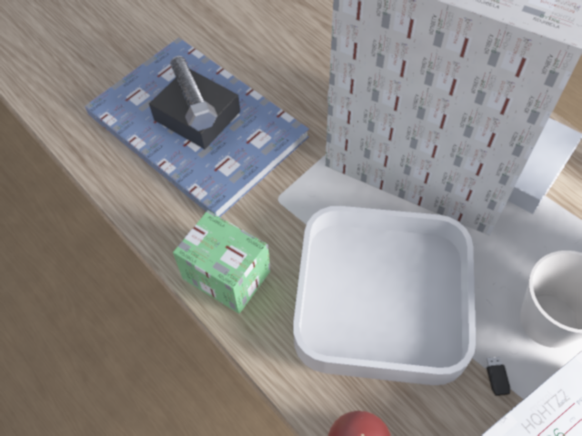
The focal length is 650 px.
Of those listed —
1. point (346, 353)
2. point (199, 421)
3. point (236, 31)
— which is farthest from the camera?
point (199, 421)

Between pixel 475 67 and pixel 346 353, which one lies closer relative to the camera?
pixel 475 67

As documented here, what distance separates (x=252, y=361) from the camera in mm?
694

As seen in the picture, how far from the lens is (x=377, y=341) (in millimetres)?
699

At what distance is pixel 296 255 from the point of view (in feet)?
2.484

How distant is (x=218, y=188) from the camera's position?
30.92 inches

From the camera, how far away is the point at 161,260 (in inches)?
29.81

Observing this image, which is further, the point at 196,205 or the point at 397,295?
the point at 196,205

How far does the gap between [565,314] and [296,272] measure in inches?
11.69

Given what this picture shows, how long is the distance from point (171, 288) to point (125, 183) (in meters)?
0.159

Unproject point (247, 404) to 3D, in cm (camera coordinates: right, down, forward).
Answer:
(-9.3, 40.1, 140.5)

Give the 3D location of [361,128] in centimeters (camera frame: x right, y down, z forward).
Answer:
(7.8, -9.9, 72.3)

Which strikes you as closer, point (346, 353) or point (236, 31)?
point (346, 353)

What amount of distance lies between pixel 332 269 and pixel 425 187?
0.467 ft

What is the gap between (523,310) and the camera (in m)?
0.690

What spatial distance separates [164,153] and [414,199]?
312 millimetres

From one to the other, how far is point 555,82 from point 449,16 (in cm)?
10.3

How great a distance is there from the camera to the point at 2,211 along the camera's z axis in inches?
65.56

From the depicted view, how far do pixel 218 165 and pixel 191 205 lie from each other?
59mm

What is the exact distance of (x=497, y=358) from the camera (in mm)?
684

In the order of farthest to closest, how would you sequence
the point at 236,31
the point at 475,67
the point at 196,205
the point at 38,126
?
1. the point at 236,31
2. the point at 38,126
3. the point at 196,205
4. the point at 475,67

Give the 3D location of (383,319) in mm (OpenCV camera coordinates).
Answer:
(100, 110, 712)

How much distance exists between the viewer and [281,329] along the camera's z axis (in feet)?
2.335
